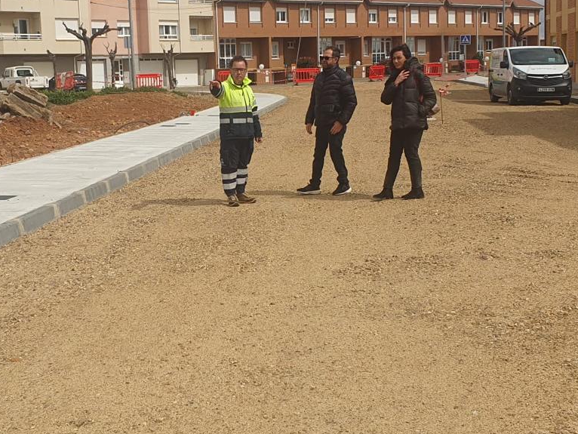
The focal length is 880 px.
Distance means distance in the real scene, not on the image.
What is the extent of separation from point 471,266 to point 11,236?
413cm

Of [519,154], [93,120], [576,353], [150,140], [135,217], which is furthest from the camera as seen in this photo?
[93,120]

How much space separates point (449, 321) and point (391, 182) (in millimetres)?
4837

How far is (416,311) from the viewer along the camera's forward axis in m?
5.54

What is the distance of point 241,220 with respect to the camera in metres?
8.82

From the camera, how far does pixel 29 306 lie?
579 cm

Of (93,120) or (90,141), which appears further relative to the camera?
(93,120)

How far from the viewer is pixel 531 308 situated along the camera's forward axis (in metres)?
5.55

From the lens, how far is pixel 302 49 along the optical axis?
227 ft

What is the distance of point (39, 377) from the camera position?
445 cm

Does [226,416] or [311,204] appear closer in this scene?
[226,416]

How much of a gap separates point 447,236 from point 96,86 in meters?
51.5

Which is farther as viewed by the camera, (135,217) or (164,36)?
(164,36)

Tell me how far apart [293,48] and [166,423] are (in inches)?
2605

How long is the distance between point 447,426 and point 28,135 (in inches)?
613

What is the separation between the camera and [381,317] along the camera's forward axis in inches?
214

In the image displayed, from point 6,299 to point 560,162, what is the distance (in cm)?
902

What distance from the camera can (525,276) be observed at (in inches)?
248

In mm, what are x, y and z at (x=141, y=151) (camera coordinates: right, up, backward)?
(-2634, 1171, -15451)

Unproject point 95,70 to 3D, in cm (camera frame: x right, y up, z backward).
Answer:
(-1334, 1010, -5904)

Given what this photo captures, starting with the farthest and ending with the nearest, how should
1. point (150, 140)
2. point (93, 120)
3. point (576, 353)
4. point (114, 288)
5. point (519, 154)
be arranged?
point (93, 120) > point (150, 140) > point (519, 154) > point (114, 288) > point (576, 353)

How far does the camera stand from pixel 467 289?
19.7 ft

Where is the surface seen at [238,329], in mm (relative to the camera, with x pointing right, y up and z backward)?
(-301, -660, -5223)
